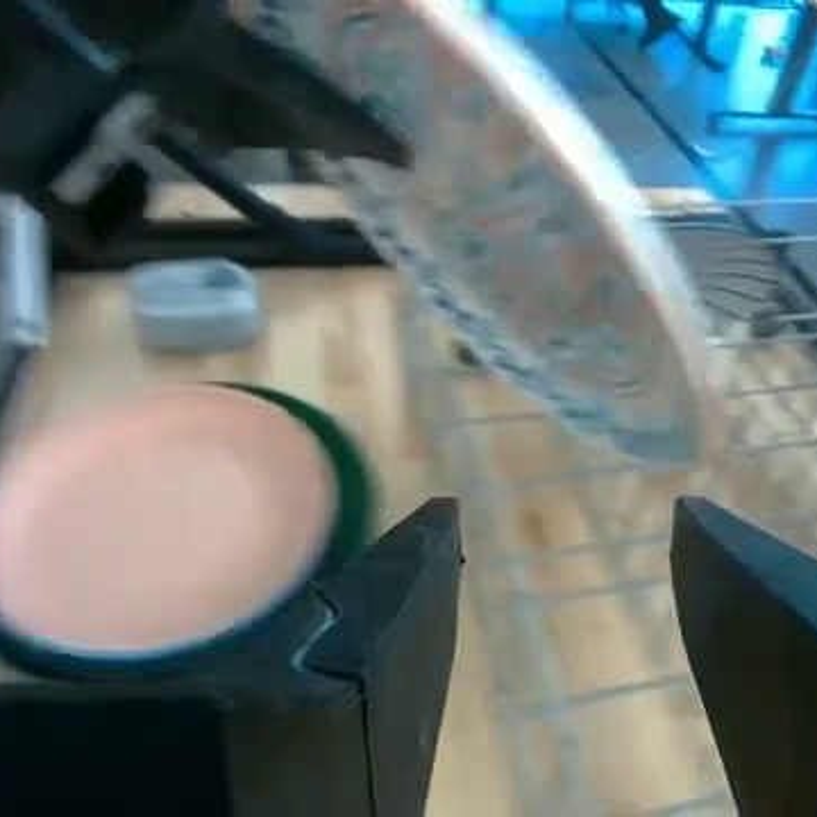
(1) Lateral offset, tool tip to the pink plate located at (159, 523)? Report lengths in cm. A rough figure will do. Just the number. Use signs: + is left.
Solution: +24
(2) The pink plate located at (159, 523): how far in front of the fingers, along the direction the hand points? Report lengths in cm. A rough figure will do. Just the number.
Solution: 31
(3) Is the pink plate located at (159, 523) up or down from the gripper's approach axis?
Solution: down
